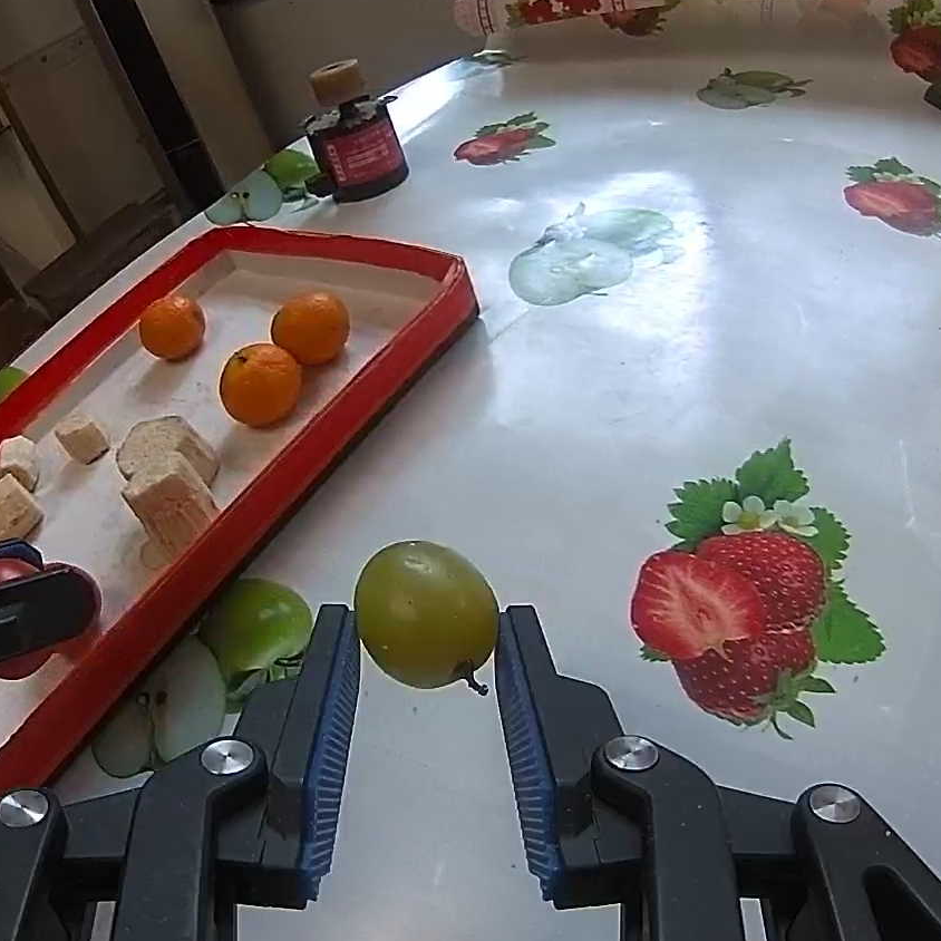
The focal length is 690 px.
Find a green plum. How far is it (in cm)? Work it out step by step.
Position in the image: (427, 612)
Edges: (416, 688), (435, 542)
Size in the image = sqrt((435 - 416)^2 + (688 - 542)^2) = 147 px
Actual size ≈ 2.6 cm
Distance from the camera = focal length * actual size / size in the image = 690 * 2.6 / 147 = 12.2 cm
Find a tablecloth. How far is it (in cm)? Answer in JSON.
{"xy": [793, 374], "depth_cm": 22.5}
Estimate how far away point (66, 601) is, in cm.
15.7
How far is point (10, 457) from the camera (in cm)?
30.2
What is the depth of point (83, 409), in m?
0.349
